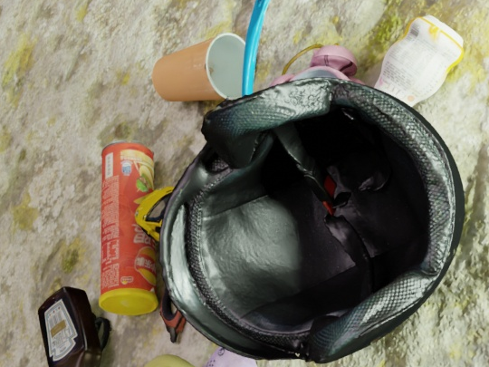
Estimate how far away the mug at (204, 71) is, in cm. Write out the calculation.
Opposite edges: (153, 68), (242, 68)
Actual span across the view ≈ 11.2 cm
Apparent span = 242 - 153 = 89 px
Focal length ≈ 830 px
Depth = focal length × actual span / apparent span = 830 × 11.2 / 89 = 104.4 cm
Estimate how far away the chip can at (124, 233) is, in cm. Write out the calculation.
Opposite edges: (128, 142), (128, 315)
Actual span across the view ≈ 21.7 cm
Apparent span = 315 - 142 = 173 px
Depth = focal length × actual span / apparent span = 830 × 21.7 / 173 = 104.1 cm
